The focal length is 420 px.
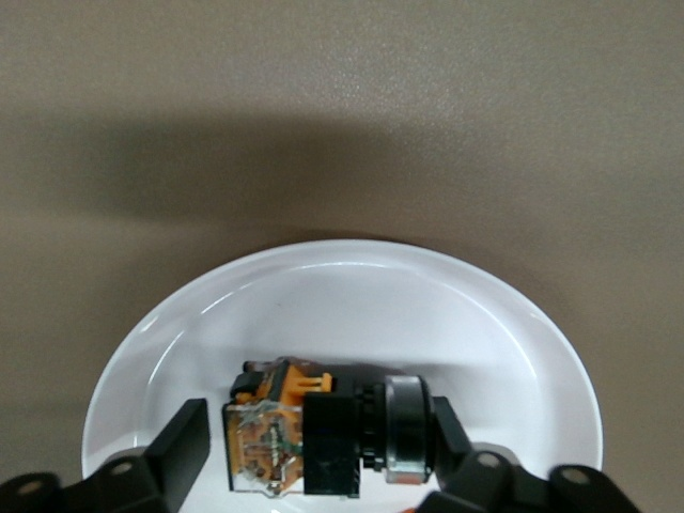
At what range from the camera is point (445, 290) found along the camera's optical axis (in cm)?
14.1

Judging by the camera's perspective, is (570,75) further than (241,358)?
No

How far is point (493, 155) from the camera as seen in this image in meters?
0.13

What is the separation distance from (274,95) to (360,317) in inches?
3.06

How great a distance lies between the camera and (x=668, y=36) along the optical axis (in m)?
0.12

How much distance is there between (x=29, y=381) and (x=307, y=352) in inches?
4.13

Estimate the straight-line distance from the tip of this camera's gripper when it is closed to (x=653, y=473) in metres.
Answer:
0.15

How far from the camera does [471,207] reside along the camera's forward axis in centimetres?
13.9

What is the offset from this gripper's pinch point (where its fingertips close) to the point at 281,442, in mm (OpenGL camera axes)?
(-9, 0, 31)

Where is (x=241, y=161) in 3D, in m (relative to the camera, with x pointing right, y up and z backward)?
(-0.033, 0.031, -0.133)

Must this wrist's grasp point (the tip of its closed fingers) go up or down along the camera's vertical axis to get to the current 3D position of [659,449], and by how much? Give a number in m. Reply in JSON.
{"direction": "down", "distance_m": 0.020}

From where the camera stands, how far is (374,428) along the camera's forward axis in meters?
0.13

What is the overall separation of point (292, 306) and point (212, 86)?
74 mm

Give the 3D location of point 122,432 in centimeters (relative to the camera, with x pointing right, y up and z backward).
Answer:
(-8.1, -6.4, -15.0)

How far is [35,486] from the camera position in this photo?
0.10 metres

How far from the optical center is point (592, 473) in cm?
9.7

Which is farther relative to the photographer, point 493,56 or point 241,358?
point 241,358

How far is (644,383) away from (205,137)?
0.613 feet

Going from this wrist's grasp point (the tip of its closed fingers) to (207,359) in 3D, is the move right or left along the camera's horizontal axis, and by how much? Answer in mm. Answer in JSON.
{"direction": "left", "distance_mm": 38}

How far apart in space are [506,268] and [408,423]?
6.3 cm

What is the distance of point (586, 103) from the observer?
13.0 centimetres

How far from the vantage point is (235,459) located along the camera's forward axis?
0.437ft

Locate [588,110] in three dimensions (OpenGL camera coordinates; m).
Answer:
(0.078, 0.047, -0.131)

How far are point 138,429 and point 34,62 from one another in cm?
12.6
